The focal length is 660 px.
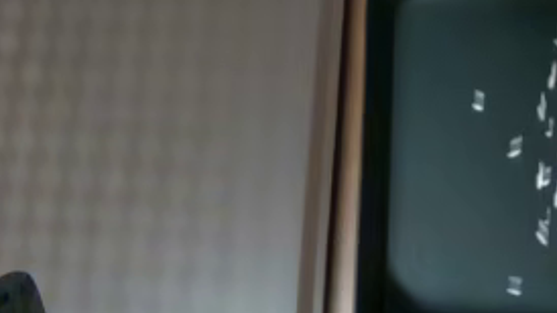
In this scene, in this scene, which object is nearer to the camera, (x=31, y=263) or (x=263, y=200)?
(x=263, y=200)

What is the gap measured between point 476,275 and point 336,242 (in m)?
0.068

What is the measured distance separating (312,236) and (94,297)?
0.115 m

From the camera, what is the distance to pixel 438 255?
310 millimetres

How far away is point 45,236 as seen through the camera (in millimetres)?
359

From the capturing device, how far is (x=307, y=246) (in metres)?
0.325

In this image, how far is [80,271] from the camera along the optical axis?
354mm

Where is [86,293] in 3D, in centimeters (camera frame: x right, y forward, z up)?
(-9.4, 35.2, -6.7)

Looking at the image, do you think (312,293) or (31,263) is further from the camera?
(31,263)

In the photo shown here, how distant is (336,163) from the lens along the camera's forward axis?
1.064 feet

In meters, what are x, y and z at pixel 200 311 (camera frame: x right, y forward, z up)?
(-0.036, 0.337, -0.075)

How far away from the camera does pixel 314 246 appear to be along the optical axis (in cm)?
32.4

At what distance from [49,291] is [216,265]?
88 millimetres

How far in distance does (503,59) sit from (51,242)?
246mm

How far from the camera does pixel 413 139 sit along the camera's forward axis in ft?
1.035

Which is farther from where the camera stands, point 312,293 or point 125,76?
point 125,76

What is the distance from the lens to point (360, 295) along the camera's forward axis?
0.295 meters

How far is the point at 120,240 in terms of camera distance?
0.349 m

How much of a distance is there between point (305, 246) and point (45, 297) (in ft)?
0.447

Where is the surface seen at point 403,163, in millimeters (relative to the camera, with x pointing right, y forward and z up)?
(61, 316, -3)

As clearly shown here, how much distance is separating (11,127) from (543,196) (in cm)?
27.5
